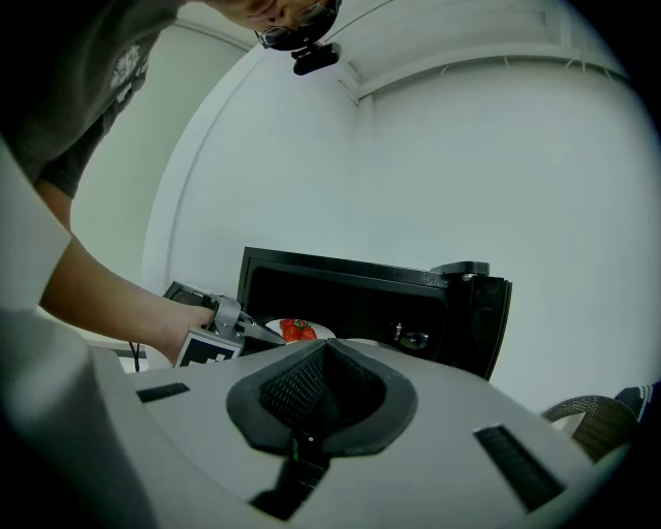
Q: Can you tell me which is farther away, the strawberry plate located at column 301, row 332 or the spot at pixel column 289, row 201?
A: The spot at pixel column 289, row 201.
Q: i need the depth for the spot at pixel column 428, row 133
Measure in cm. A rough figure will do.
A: 70 centimetres.
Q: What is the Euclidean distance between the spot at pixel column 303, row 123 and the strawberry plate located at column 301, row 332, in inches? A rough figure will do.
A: 42 inches.
